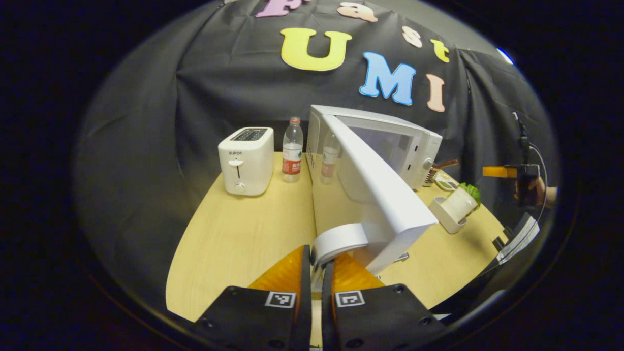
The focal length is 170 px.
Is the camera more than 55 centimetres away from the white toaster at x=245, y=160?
No

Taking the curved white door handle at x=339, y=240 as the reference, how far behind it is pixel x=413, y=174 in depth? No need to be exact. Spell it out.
Forty-two centimetres

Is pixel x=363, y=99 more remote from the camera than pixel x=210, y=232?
Yes

